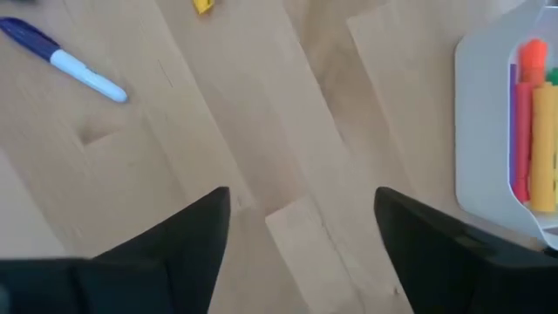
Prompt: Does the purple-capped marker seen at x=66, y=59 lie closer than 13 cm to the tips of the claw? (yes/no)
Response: No.

